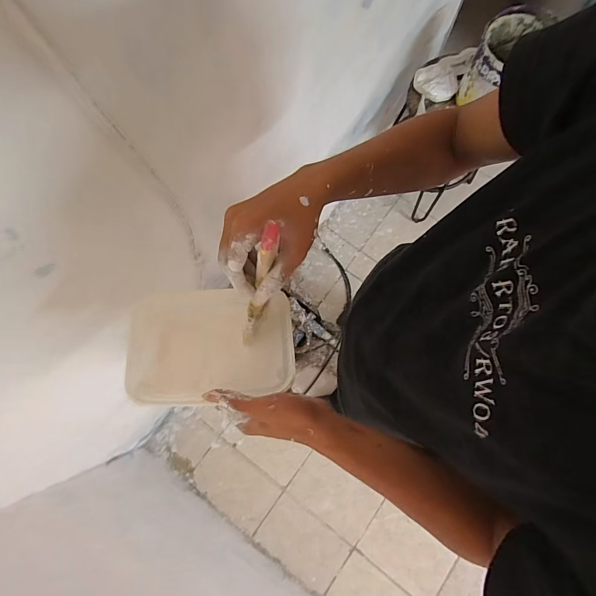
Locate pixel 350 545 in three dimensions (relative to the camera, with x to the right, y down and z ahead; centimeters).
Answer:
(18.1, 85.0, 121.1)

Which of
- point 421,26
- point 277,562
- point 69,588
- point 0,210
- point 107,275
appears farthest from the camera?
point 277,562

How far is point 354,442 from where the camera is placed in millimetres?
359

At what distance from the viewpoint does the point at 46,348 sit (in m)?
0.543

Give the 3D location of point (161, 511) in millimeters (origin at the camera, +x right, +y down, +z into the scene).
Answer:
(-399, 626, 1034)

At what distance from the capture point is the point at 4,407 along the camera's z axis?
547mm

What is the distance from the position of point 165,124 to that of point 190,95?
0.178 feet

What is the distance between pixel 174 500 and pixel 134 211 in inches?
39.45

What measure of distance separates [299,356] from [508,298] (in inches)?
44.27

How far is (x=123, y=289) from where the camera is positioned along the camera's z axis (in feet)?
2.019

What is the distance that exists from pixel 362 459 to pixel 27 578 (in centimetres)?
69.4

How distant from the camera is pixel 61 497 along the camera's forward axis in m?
0.809

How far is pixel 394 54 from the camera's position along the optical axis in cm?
102.7

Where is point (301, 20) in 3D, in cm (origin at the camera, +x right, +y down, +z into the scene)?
(0.5, -47.8, 60.6)

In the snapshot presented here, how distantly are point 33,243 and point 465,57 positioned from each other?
4.254 feet

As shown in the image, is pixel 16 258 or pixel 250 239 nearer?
pixel 250 239

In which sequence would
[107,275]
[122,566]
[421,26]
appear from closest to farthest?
[107,275] < [122,566] < [421,26]

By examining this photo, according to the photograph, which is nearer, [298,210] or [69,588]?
[298,210]

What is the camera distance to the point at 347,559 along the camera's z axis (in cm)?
119.1

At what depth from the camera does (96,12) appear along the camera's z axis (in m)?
0.354

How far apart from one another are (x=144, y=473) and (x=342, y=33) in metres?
1.331

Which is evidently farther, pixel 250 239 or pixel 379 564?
pixel 379 564

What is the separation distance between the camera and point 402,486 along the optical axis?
34.3 cm
